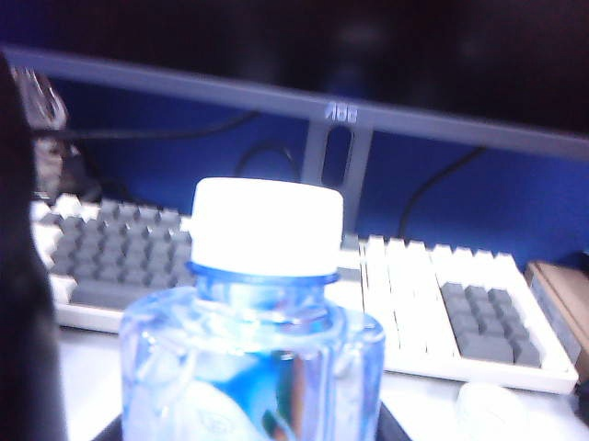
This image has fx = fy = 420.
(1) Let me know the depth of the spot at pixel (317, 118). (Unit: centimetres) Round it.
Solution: Approx. 32cm
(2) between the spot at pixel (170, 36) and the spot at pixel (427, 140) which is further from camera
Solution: The spot at pixel (427, 140)
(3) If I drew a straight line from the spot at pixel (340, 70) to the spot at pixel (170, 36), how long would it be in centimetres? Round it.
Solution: Approx. 13cm
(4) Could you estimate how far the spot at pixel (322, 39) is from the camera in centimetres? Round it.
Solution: Approx. 29cm
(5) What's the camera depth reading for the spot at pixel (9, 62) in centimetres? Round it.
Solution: Approx. 33cm
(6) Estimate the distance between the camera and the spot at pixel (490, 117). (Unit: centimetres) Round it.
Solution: Approx. 30cm
